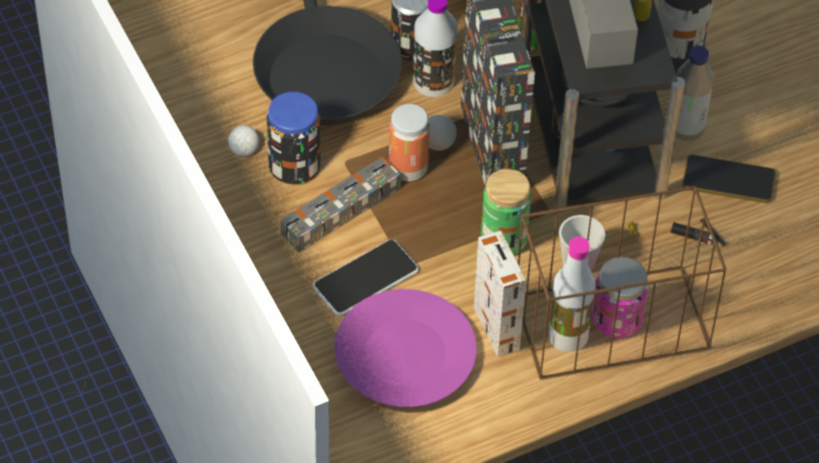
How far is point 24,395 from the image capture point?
4611 mm

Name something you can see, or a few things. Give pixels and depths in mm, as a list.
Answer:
- plate (405, 347): 3858 mm
- jar (506, 206): 3864 mm

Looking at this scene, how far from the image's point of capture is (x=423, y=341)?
386.5 cm

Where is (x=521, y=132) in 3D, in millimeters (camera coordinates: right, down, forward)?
(170, -151, 3919)

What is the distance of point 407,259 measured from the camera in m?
3.950

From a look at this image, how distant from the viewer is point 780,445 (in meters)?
4.581

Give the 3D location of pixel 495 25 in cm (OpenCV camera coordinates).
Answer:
(13.0, -31.0, 386.0)

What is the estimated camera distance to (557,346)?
386.3 cm

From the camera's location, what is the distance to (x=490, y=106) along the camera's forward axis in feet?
12.785

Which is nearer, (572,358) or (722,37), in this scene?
(572,358)

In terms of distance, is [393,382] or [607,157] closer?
[393,382]

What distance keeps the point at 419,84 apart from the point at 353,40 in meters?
0.153

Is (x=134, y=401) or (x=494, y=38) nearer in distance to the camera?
(x=494, y=38)

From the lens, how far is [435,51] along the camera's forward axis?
13.341 ft

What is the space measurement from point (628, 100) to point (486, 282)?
39.7 cm

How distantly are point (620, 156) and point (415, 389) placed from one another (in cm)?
54.5

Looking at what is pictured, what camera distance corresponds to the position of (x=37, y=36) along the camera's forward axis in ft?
16.795

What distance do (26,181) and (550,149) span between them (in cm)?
125.9
